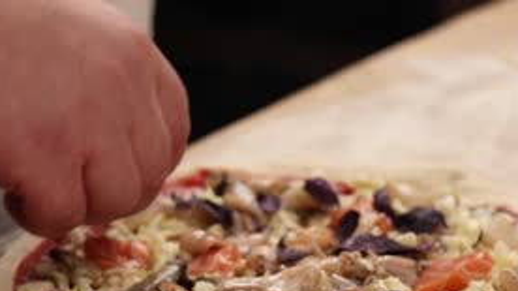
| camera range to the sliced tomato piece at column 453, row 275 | 97.8 cm |
